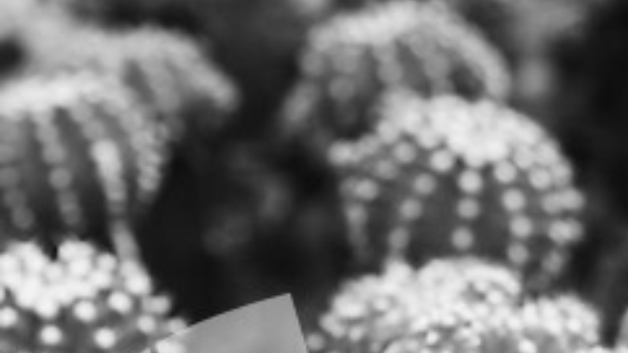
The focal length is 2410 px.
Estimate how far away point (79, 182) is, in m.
0.472
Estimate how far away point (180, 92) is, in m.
0.550
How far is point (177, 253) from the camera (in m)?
0.540
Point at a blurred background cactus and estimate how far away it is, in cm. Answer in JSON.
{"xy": [460, 188], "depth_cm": 43.8}
